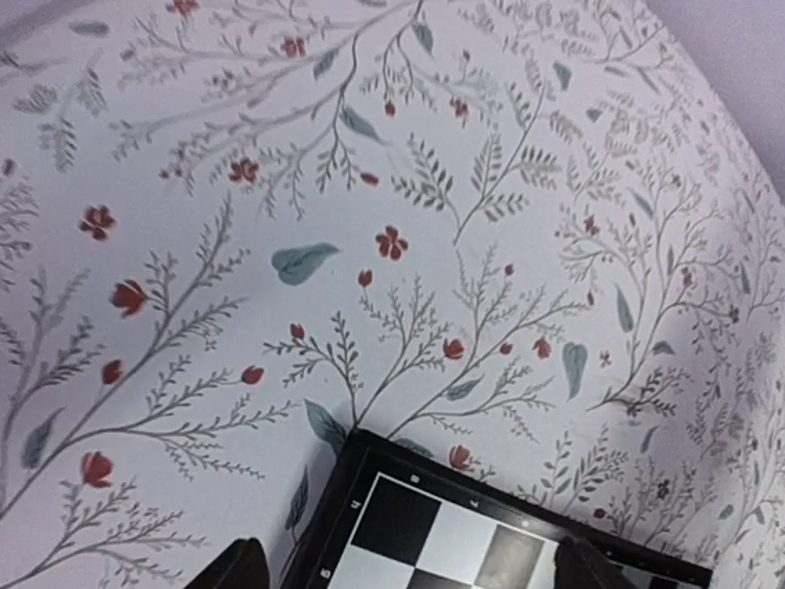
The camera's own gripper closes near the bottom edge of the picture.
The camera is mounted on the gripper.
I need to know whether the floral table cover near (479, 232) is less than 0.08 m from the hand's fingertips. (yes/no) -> No.
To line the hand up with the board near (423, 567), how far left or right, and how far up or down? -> 0.006 m to the right / 0.088 m down.
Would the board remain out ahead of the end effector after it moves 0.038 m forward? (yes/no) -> Yes.
